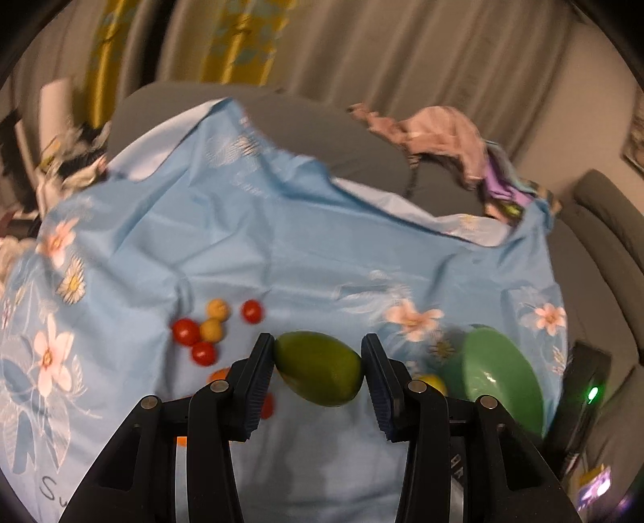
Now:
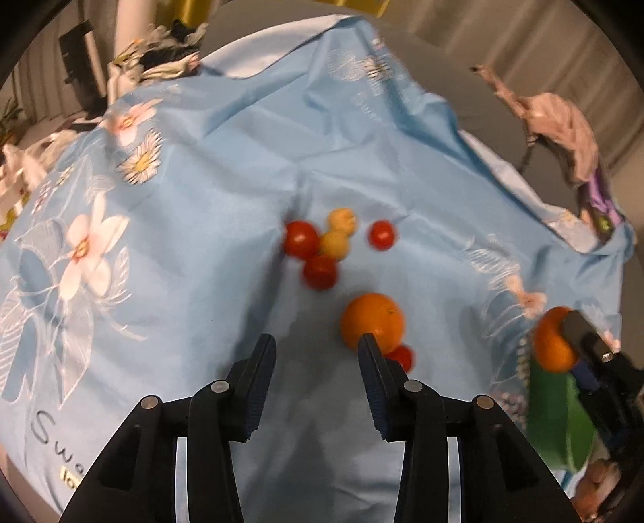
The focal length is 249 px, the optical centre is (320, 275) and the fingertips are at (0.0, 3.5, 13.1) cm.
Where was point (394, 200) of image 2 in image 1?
[256, 280]
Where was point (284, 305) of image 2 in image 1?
[183, 380]
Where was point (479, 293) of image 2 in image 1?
[358, 332]
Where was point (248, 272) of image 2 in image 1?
[153, 364]
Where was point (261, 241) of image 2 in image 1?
[157, 341]
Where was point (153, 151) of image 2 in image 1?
[79, 274]
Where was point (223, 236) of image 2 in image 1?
[133, 341]
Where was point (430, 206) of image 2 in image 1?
[300, 270]
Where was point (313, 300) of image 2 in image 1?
[203, 373]
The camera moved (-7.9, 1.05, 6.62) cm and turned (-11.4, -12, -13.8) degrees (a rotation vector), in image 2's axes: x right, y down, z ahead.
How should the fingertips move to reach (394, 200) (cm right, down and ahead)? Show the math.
In image 1: (256, 280)
Lens distortion: too large to triangulate
Estimated depth ≈ 22.3 cm
Right of the camera ≈ 7.1 cm
Down from the camera ≈ -7.2 cm
From the fingertips = (right, down, depth) - fingertips = (7.1, -7.2, 22.3) - (0.0, 3.5, 13.1) = (7.1, -10.7, 9.2) cm
Would closing now pinch that exact spot? no
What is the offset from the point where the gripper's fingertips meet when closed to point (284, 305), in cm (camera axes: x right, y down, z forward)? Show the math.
In image 1: (183, 380)
Lens distortion: too large to triangulate
Estimated depth ≈ 17.8 cm
Right of the camera = (x - centre x) · depth / focal length = (284 - 320) · 17.8 / 249 = -2.6 cm
Down from the camera = (y - centre y) · depth / focal length = (305 - 275) · 17.8 / 249 = 2.1 cm
From the fingertips = (right, down, depth) - fingertips = (-2.6, 2.1, 17.8) - (0.0, 3.5, 13.1) = (-2.6, -1.4, 4.7) cm
Would closing now pinch that exact spot? no
